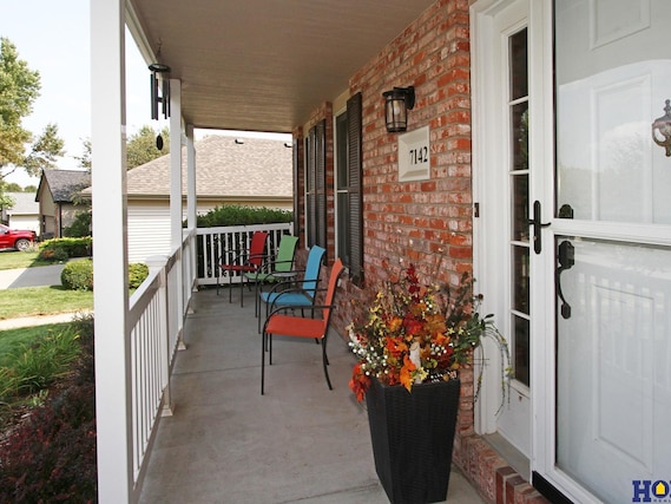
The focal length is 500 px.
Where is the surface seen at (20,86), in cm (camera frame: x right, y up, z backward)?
(-1607, 843, -2558)

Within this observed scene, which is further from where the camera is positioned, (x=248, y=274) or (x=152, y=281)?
(x=248, y=274)

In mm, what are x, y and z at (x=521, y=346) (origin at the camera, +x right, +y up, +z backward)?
(893, -452, -2387)

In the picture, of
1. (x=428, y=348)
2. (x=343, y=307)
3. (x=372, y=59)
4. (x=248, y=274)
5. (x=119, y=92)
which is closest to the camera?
(x=119, y=92)

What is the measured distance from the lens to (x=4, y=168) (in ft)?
88.8

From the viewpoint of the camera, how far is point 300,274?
22.3 feet

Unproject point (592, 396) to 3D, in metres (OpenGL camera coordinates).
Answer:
(0.93, -0.52, -1.80)

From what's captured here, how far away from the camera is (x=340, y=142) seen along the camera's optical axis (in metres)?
5.39

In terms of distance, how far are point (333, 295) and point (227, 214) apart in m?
5.77

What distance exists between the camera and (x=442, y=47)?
273cm

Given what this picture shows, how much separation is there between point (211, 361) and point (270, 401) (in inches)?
42.5

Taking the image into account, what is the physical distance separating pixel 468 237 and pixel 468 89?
76 centimetres

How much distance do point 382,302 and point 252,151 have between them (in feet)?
52.1

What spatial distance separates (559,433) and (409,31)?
2.53m

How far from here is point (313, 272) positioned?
5005 millimetres

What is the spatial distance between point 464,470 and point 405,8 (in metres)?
2.60

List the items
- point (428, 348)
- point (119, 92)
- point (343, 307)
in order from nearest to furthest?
point (119, 92) < point (428, 348) < point (343, 307)

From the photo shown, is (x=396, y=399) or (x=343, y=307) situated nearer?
(x=396, y=399)

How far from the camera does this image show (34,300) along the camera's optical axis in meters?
11.0

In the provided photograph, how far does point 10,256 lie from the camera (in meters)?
22.4

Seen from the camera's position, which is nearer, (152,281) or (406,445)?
(406,445)

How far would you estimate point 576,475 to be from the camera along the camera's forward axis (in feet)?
6.11

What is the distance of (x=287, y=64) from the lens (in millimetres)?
4241
